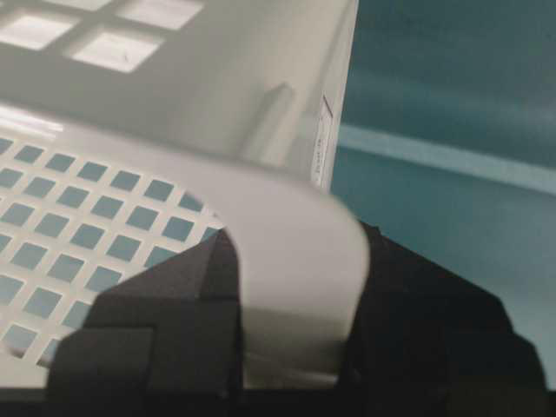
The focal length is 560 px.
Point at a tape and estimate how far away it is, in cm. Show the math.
Location: (452, 160)
Edge pixels: (446, 170), (451, 146)
Apparent size = √((451 − 446)² + (170 − 146)²) = 25 px
Actual size ≈ 1.3 cm
Depth = focal length × actual size / apparent size = 560 × 1.3 / 25 = 29.1 cm
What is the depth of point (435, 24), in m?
0.252
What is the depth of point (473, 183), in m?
0.291
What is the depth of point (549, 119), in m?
0.260
